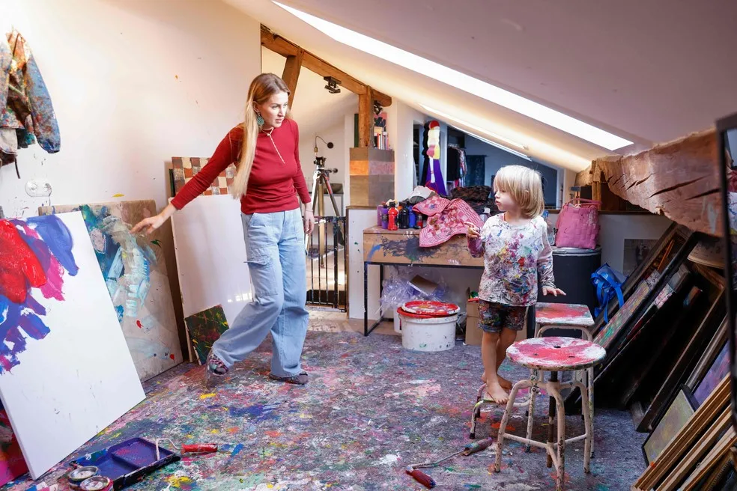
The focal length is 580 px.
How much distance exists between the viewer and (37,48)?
8.33 feet

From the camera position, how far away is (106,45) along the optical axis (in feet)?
9.75

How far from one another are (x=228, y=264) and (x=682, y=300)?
2.55 meters

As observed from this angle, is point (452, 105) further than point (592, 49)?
Yes

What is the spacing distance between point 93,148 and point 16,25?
656mm

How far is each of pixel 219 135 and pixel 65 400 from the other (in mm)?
2237

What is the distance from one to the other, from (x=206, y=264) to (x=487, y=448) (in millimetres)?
2012

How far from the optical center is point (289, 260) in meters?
2.98

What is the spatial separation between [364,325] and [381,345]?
0.35 meters

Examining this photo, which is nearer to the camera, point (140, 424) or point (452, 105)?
point (140, 424)

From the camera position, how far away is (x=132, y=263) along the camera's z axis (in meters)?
3.07

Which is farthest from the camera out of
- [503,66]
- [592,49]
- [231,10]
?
[231,10]

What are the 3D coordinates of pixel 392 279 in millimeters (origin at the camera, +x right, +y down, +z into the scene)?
(168, 243, 4129)

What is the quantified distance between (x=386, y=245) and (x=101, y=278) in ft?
5.75

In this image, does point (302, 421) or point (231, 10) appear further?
point (231, 10)

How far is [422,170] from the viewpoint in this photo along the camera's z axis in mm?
8562

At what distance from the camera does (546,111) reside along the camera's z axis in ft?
7.62

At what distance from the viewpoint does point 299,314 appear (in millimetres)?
3086

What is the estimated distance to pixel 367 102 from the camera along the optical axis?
6.73 meters

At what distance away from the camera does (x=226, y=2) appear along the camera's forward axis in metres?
3.98

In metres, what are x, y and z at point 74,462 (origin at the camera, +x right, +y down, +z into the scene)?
(-1.10, 0.81, 2.16)

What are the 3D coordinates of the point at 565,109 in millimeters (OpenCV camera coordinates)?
(590, -407, 1730)

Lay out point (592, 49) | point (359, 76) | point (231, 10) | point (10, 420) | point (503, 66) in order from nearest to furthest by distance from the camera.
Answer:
1. point (592, 49)
2. point (503, 66)
3. point (10, 420)
4. point (231, 10)
5. point (359, 76)
